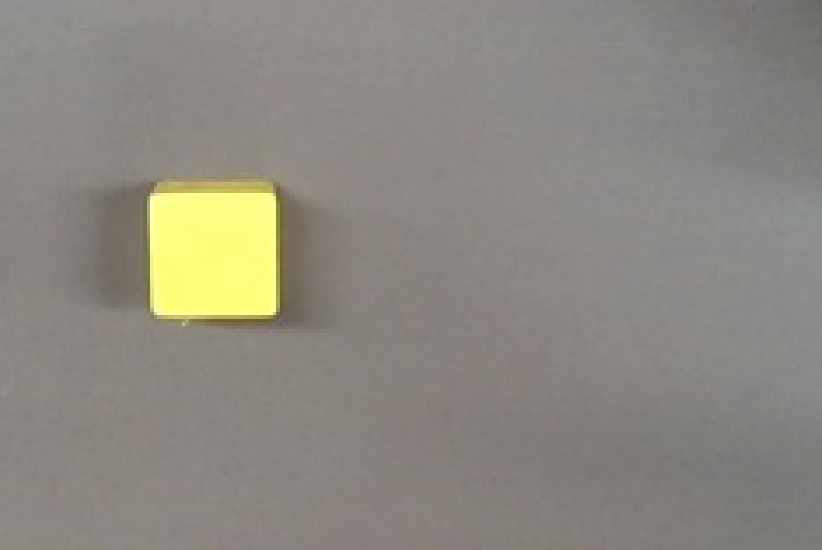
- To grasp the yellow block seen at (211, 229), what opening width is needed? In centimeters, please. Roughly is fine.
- 5cm
